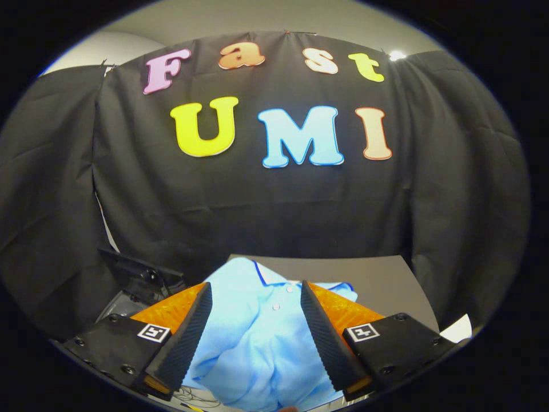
Prompt: How far off is the light blue polo shirt at pixel <255, 337> from whoever took this picture?
Response: around 0.171 m

Prompt: Camera-wise, the point at <269, 267> or the point at <140, 161>, which is closer?
Response: the point at <269, 267>

Prompt: Length of the straight line joining the black cloth wall at pixel <255, 206> and the light blue polo shirt at pixel <255, 337>?
Response: around 0.713 m

Prompt: camera to the point at <186, 165> distance pls
Response: around 0.801 m

